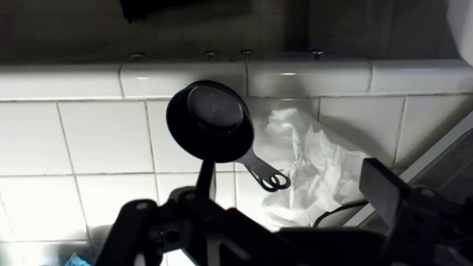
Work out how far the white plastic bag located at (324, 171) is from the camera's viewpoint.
35.2 cm
